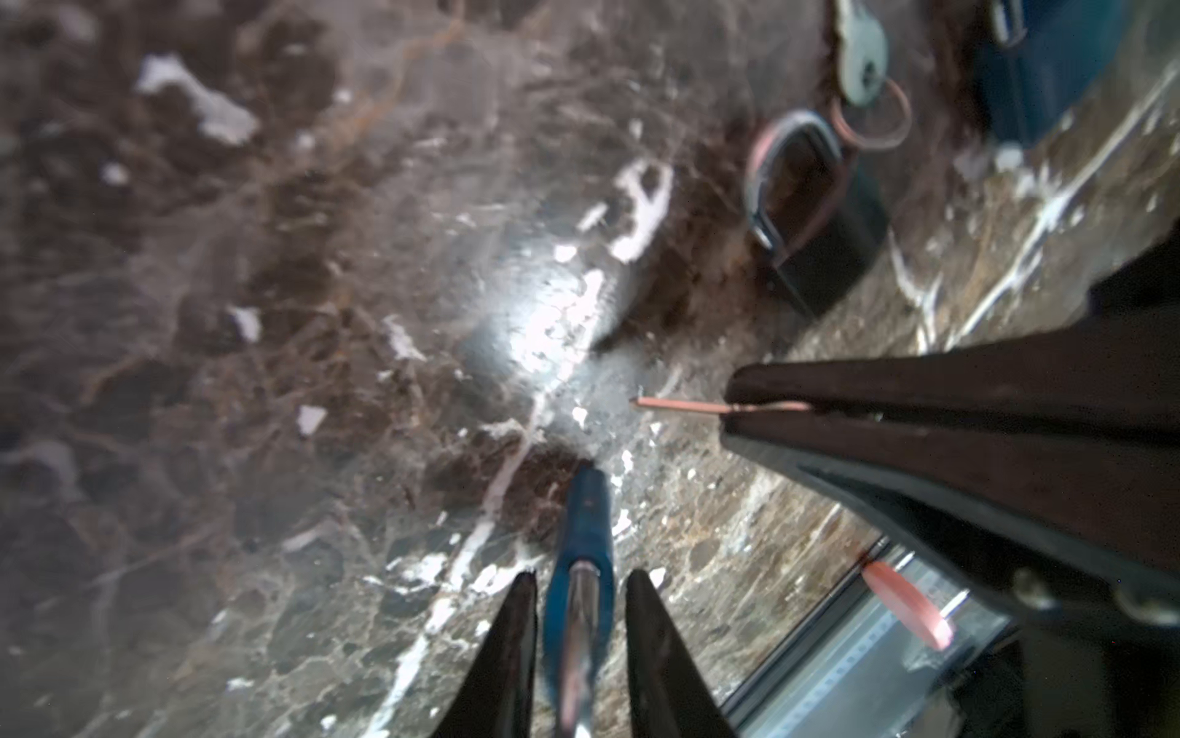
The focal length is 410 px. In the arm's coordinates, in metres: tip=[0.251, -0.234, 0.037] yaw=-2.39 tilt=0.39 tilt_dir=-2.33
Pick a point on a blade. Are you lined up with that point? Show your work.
Blade: pixel (677, 404)
Where the gripper would land: (537, 510)
Offset right in the picture ≈ 0.038 m
Offset up in the picture ≈ 0.027 m
Picture right, in the arm's axes = (cos(yaw), sin(yaw)) = (cos(-2.39), sin(-2.39)) = (-0.731, -0.683)
Picture up, in the arm's axes = (-sin(yaw), cos(yaw)) = (0.683, -0.731)
Move = offset right * picture right + offset up * picture up = 0.038 * (-0.731, -0.683) + 0.027 * (0.683, -0.731) = (-0.009, -0.046) m
New position = tip + move = (0.251, -0.234) + (-0.009, -0.046) = (0.242, -0.280) m
Length of the move = sqrt((-0.009)^2 + (-0.046)^2) = 0.047 m
Lined up (within 0.02 m)? 0.047 >= 0.02, so no
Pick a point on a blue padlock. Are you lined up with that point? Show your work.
Blue padlock: pixel (585, 511)
Where the gripper would land: (537, 510)
Offset right in the picture ≈ 0.006 m
Offset up in the picture ≈ 0.015 m
Picture right, in the arm's axes = (cos(yaw), sin(yaw)) = (cos(-2.39), sin(-2.39)) = (-0.731, -0.683)
Picture up, in the arm's axes = (-sin(yaw), cos(yaw)) = (0.683, -0.731)
Move = offset right * picture right + offset up * picture up = 0.006 * (-0.731, -0.683) + 0.015 * (0.683, -0.731) = (0.006, -0.015) m
New position = tip + move = (0.251, -0.234) + (0.006, -0.015) = (0.257, -0.249) m
Length of the move = sqrt(0.006^2 + (-0.015)^2) = 0.016 m
Lined up (within 0.02 m)? 0.016 < 0.02, so yes
